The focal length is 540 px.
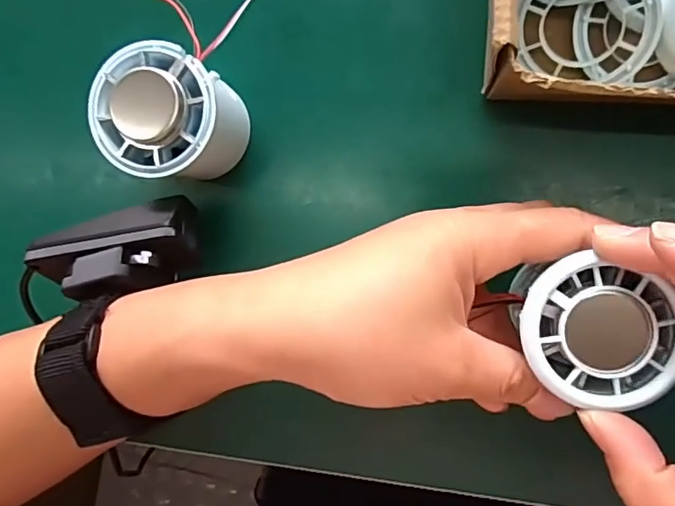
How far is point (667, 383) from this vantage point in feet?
0.61

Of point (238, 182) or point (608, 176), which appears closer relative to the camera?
point (608, 176)

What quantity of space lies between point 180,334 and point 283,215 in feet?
0.36

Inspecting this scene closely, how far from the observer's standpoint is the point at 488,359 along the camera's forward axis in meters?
0.20

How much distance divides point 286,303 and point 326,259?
2.3 centimetres

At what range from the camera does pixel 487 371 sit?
7.66 inches

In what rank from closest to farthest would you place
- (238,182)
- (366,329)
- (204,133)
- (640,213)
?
(366,329) → (204,133) → (640,213) → (238,182)

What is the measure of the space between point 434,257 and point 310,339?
0.05m

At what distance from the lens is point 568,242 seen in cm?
19.7

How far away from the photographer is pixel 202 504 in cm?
107.5

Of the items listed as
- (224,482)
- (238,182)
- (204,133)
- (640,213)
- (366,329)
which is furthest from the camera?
(224,482)

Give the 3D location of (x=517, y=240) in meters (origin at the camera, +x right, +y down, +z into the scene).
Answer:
(0.065, -0.004, 0.193)

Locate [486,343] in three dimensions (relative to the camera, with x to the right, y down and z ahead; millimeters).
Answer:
(55, 33, 197)

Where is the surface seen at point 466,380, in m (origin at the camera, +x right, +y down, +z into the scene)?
(0.045, 0.044, 0.189)

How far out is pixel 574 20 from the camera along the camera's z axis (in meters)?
0.23

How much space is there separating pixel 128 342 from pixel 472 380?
124 millimetres

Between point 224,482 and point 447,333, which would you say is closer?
point 447,333

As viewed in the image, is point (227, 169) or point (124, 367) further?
point (227, 169)

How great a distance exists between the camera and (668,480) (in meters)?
0.17

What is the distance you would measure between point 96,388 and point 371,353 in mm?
103

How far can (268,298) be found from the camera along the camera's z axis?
0.19 meters

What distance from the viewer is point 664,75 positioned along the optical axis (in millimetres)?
228
